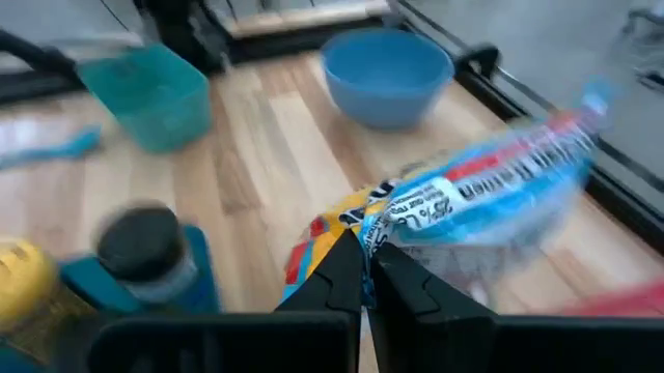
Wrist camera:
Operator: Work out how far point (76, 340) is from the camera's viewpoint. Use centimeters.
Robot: 17.0 cm
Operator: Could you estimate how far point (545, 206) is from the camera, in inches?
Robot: 4.5 in
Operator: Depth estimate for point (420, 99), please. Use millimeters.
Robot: 357 mm
